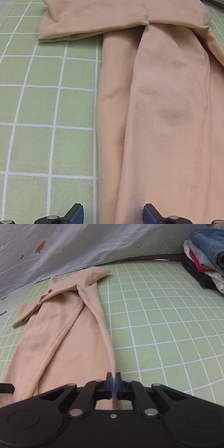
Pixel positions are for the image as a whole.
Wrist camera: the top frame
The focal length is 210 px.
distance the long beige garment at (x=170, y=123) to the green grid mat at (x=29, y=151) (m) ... 0.135
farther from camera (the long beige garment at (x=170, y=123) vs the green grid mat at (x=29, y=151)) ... long beige garment
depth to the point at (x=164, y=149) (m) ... 0.184
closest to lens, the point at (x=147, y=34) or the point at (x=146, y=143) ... point at (x=146, y=143)
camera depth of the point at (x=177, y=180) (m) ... 0.170
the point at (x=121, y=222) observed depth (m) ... 0.131
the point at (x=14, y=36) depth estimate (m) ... 0.248
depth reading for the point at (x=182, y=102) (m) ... 0.221
